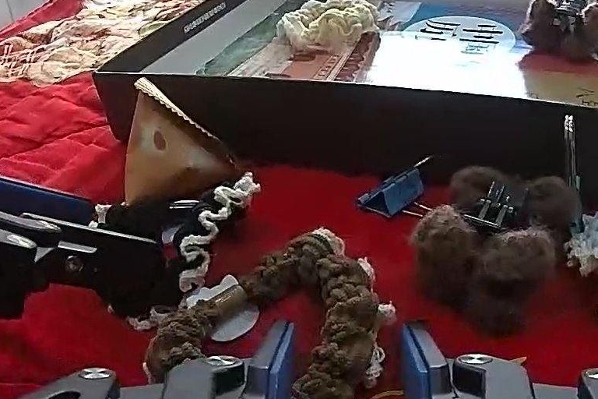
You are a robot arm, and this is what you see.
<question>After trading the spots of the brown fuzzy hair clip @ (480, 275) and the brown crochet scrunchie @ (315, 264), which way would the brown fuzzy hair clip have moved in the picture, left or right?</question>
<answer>left</answer>
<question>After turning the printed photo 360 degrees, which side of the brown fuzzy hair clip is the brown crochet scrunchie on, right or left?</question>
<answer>left</answer>
